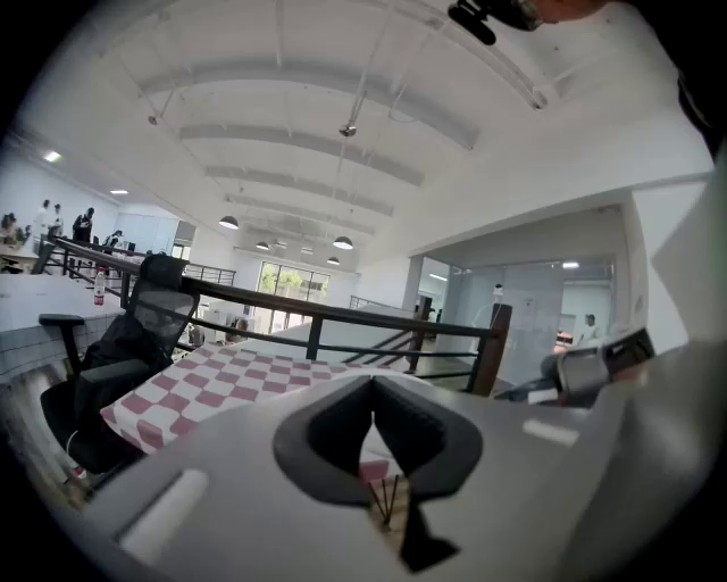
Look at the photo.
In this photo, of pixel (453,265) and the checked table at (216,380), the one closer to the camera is the checked table at (216,380).
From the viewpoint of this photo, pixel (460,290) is 4.25m away.
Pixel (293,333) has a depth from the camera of 2.14m.
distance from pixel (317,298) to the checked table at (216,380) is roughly 5.38m
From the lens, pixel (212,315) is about 4.40m away.
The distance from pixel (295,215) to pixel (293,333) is 3.92m.
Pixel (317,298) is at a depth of 5.68m.
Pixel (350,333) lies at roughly 2.42m from the camera.
